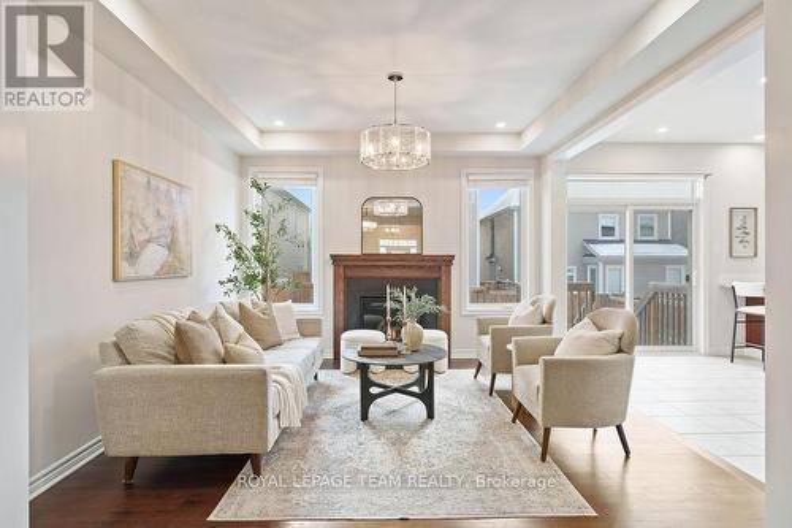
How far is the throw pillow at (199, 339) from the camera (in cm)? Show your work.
Opposite edges: (175, 342), (222, 342)
True size ≈ 29.0 cm
Size in the image = 222 - 175 = 47 px
Focal length ≈ 490 px
Distance = focal length · true size / size in the image = 490 · 29.0 / 47 = 302.3 cm
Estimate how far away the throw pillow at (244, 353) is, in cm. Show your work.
Opposite edges: (224, 353), (263, 354)
True size ≈ 25.4 cm
Size in the image = √((263 - 224)² + (354 - 353)²) = 39 px
Distance = focal length · true size / size in the image = 490 · 25.4 / 39 = 319.1 cm
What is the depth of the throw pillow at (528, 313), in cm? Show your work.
Opposite edges: (508, 318), (543, 317)
True size ≈ 34.7 cm
Size in the image = √((543 - 508)² + (318 - 317)²) = 35 px
Distance = focal length · true size / size in the image = 490 · 34.7 / 35 = 485.8 cm
